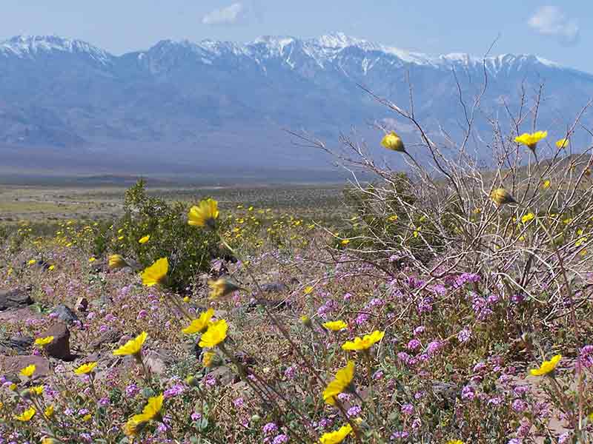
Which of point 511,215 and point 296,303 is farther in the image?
point 296,303

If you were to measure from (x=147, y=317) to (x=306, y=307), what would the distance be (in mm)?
1580

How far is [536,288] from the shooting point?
3572mm

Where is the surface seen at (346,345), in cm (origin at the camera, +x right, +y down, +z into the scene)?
(16, 39, 201)

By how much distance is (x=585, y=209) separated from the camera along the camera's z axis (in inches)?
145

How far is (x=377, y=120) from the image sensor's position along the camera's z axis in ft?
14.0

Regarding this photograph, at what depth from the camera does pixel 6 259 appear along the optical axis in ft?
35.8

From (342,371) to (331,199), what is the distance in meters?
52.2

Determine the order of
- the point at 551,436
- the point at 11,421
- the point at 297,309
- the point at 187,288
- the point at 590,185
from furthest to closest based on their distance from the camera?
1. the point at 187,288
2. the point at 297,309
3. the point at 590,185
4. the point at 11,421
5. the point at 551,436

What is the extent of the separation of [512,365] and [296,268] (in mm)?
3219

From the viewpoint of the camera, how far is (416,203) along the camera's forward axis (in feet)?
15.7

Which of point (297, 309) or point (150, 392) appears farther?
point (297, 309)

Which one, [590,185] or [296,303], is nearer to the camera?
[590,185]

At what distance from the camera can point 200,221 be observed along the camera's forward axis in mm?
2219

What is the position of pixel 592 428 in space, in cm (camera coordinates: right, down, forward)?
(121, 84, 257)

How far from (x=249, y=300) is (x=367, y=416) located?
3.40 metres

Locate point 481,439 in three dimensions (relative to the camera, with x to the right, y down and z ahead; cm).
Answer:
(75, 88, 257)

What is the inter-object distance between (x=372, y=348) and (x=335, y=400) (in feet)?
5.73

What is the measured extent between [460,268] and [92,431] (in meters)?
2.29

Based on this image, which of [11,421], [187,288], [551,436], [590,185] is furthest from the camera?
[187,288]

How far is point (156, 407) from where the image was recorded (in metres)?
2.03

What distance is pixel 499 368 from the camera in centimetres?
303

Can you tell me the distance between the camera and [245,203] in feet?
166
